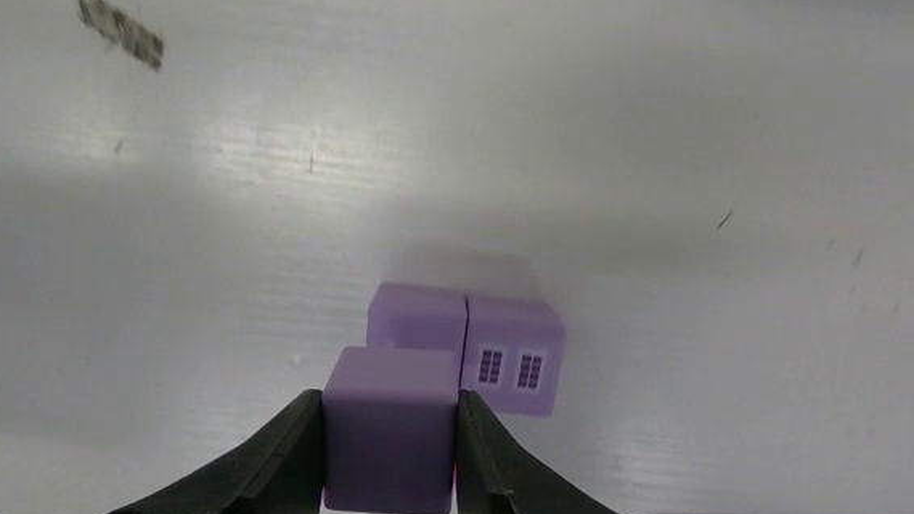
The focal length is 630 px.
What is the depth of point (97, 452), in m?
0.24
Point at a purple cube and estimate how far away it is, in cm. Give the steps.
Pixel: (516, 336)
Endpoints: (508, 411), (518, 301)
Size in the image = sqrt((518 - 508)**2 + (411 - 301)**2) = 110 px
True size ~ 3.6 cm
Distance from the camera = focal length * true size / size in the image = 630 * 3.6 / 110 = 20.6 cm
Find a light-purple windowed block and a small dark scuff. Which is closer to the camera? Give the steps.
Light-purple windowed block: pixel (391, 397), depth ~ 13.3 cm
Small dark scuff: pixel (98, 15), depth ~ 19.9 cm
Comparison: 13.3 < 19.9
Closer to the camera: light-purple windowed block
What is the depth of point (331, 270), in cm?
21.8
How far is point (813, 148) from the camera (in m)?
0.20
